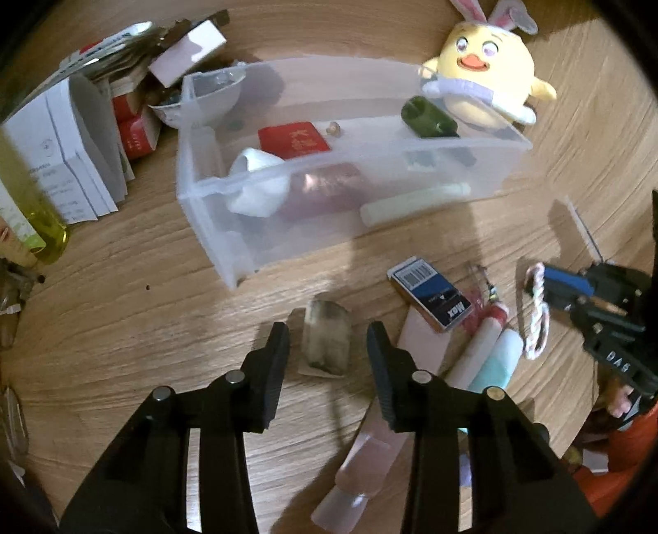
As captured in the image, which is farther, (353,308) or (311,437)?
(353,308)

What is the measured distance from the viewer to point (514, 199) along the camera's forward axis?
21.8cm

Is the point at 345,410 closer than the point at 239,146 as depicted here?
Yes

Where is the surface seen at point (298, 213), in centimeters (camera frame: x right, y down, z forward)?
(-1.4, -2.4, 11.6)

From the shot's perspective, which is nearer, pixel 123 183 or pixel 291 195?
pixel 291 195

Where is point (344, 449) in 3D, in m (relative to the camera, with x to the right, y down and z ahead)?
(0.008, 0.093, 0.103)

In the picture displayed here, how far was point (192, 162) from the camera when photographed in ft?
0.272

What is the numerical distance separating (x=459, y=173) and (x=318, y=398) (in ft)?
0.538

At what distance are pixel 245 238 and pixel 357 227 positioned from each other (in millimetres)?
73

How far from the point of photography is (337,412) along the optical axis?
113 mm

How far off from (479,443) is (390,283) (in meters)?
0.114

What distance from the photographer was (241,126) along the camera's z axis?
20.3 cm

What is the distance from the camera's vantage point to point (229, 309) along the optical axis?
0.440 feet

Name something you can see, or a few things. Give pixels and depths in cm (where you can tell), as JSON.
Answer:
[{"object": "small packet", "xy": [327, 343], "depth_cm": 12.0}, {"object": "plush chick", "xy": [490, 62]}]

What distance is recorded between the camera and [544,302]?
135 millimetres

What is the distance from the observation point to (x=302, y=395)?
0.116 m

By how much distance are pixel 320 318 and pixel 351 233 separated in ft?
0.201

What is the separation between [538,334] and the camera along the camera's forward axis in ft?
0.417
